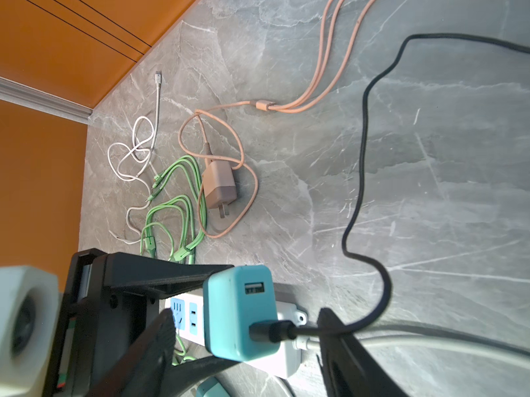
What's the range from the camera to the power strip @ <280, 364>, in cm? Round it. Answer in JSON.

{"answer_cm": 19}

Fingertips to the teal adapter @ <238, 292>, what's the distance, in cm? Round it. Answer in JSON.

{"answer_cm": 2}

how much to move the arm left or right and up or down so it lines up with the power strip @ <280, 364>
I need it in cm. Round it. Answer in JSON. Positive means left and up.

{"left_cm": -3, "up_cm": -12}

